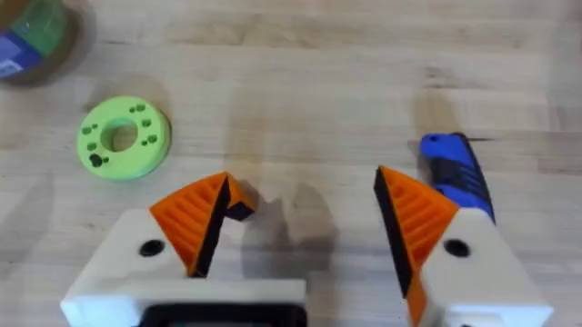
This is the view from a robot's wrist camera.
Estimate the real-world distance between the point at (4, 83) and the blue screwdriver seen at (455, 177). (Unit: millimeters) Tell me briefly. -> Just about 469 mm.
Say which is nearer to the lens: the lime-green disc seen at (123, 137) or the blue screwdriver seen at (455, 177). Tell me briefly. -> That's the blue screwdriver.
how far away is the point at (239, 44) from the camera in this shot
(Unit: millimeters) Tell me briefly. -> It's 384 mm away.
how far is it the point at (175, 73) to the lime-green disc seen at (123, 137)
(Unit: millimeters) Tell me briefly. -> Roughly 91 mm.
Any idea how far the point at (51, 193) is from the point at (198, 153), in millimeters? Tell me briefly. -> Around 154 mm, point to point.
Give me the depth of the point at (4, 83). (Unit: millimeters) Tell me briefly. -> Maybe 355 mm.
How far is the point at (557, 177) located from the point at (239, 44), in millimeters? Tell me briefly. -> ~365 mm
